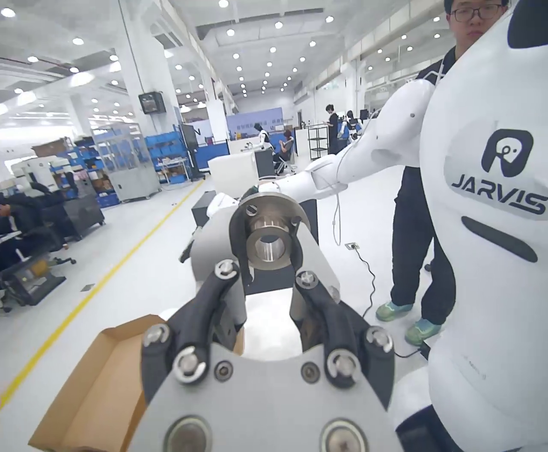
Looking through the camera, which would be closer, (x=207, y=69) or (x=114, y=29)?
(x=114, y=29)

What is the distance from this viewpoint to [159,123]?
524.9 cm

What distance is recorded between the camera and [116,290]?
2.044 meters

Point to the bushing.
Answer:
(267, 240)

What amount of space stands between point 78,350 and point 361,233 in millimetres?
2826

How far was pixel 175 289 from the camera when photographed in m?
1.926

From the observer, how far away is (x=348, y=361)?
0.194 ft

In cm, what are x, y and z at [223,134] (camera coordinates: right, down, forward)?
(-135.4, -292.8, 633.4)

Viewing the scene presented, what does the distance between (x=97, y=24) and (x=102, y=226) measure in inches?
172.65

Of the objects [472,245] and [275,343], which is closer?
[472,245]

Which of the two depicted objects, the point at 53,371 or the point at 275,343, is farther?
the point at 53,371

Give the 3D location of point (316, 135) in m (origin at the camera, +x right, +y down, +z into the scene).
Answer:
(1.420, -2.679, 5.880)

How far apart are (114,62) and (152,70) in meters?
1.731

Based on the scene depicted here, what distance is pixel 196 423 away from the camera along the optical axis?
0.160ft

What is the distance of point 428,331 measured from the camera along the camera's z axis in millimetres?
1128

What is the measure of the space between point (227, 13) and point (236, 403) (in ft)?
22.815

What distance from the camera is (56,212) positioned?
3146mm

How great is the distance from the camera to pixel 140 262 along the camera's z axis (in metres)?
2.498
